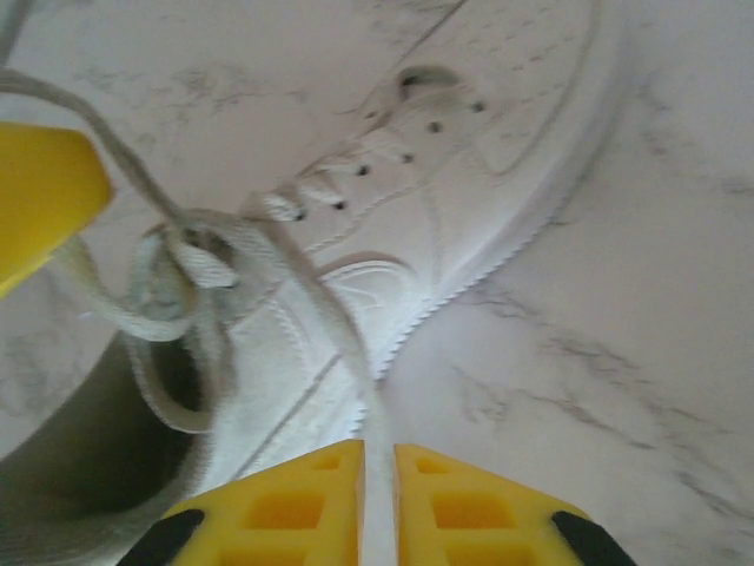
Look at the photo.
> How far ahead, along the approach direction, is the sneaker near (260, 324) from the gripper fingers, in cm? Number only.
4
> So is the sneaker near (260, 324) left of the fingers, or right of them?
left
